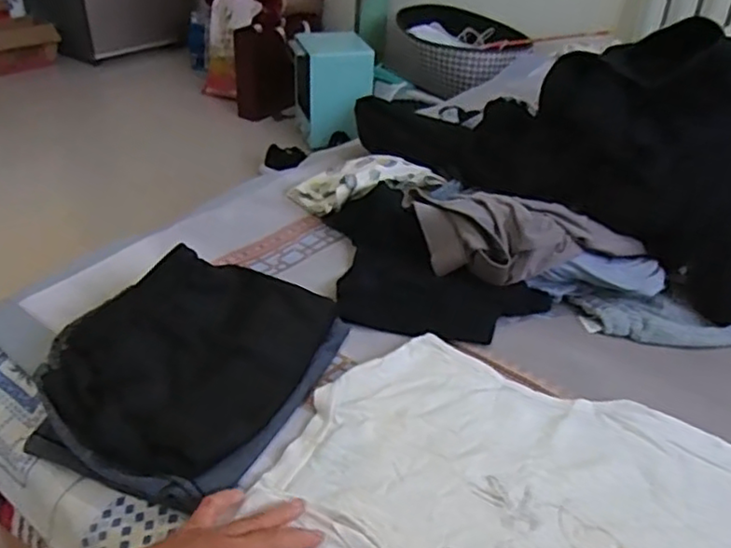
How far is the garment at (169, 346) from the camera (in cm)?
66.8
